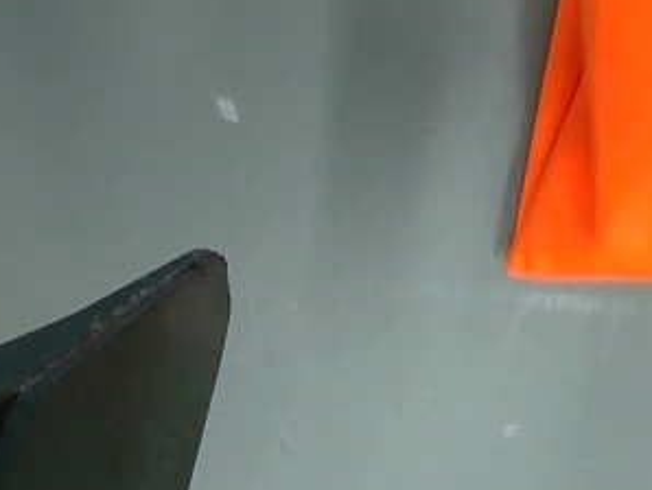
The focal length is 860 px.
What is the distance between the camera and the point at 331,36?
0.643 ft

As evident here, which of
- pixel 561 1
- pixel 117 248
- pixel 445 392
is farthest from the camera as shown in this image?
pixel 445 392

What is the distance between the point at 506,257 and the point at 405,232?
28 millimetres

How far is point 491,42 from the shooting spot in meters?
0.198

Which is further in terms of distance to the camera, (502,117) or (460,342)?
(460,342)

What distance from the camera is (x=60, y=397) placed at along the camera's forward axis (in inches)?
3.86

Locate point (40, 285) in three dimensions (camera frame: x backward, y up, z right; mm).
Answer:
(-218, -9, -67)

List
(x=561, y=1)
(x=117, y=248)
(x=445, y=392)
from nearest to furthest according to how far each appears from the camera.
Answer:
(x=561, y=1) → (x=117, y=248) → (x=445, y=392)

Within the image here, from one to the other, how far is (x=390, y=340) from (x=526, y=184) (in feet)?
0.180

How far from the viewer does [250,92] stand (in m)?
0.201

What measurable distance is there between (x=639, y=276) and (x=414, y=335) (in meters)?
0.061

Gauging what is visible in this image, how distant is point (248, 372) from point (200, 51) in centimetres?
8.4

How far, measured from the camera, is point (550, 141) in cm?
20.1

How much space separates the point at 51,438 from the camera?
9.6cm

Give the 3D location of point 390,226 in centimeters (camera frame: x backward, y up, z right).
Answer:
(-21.5, 0.5, 1.6)

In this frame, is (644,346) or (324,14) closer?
(324,14)

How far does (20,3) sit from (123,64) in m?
0.024

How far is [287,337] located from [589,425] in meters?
0.091

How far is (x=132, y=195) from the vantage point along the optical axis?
210mm

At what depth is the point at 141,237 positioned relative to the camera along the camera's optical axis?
214 mm

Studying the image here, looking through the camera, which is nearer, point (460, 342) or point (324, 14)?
point (324, 14)

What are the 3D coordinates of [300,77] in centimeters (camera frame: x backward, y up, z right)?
(-20.0, 3.9, -0.6)

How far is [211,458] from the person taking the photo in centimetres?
24.0
